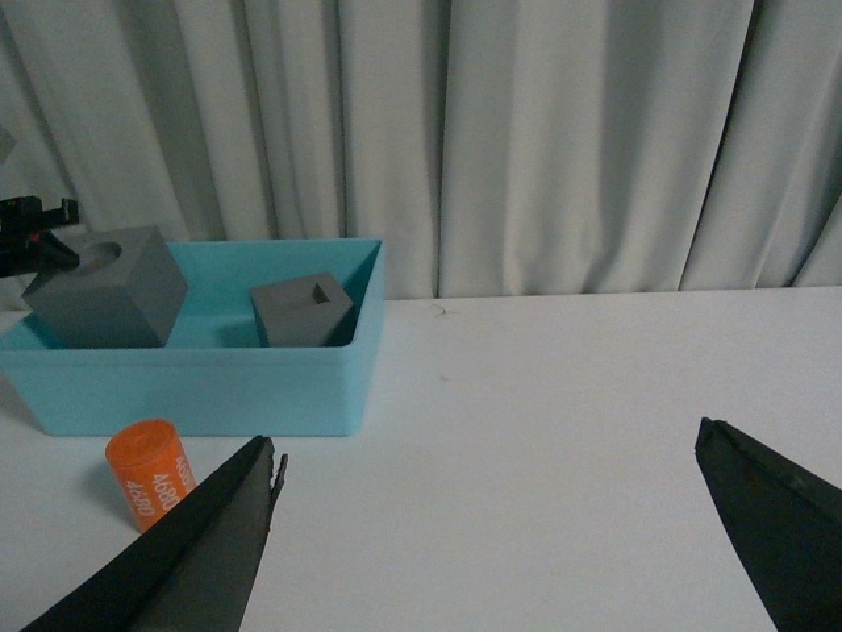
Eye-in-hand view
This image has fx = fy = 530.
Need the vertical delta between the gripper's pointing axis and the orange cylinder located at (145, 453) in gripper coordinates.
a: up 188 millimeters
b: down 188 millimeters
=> b
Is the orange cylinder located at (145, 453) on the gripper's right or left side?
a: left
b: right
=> a
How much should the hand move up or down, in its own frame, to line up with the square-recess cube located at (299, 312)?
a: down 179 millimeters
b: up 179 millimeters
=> a
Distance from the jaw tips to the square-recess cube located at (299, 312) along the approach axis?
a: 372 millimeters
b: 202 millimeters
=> a
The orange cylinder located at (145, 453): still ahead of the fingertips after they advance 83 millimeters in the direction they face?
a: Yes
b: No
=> a
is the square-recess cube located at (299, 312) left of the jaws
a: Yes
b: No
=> a
